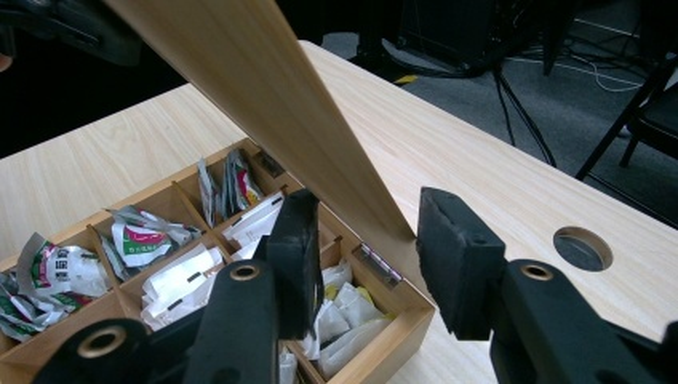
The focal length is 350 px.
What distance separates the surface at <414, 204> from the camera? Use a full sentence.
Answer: The surface at <414, 204> is at a depth of 36.7 centimetres.
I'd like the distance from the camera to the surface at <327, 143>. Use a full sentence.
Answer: In camera coordinates, the surface at <327, 143> has a depth of 6.8 centimetres.
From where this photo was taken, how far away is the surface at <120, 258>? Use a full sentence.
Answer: The distance between the lens and the surface at <120, 258> is 27.0 centimetres.
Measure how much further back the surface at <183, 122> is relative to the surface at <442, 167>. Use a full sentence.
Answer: The extra depth of the surface at <183, 122> over the surface at <442, 167> is 7.7 centimetres.
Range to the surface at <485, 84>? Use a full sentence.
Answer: The z-distance from the camera to the surface at <485, 84> is 164.9 centimetres.
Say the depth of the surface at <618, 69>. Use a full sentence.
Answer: The camera is separated from the surface at <618, 69> by 170.1 centimetres.
